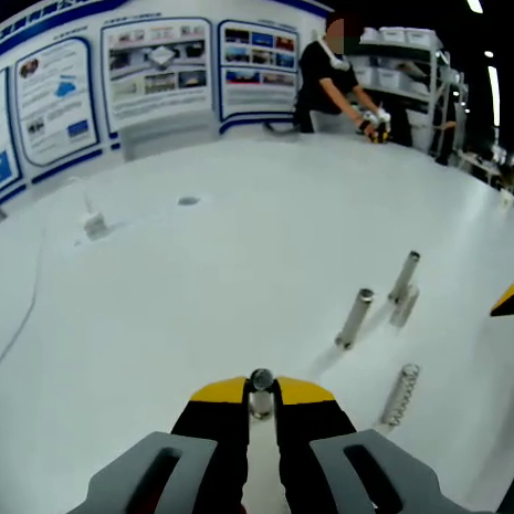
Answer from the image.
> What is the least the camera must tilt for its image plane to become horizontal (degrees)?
52
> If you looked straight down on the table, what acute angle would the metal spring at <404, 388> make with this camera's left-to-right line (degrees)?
51
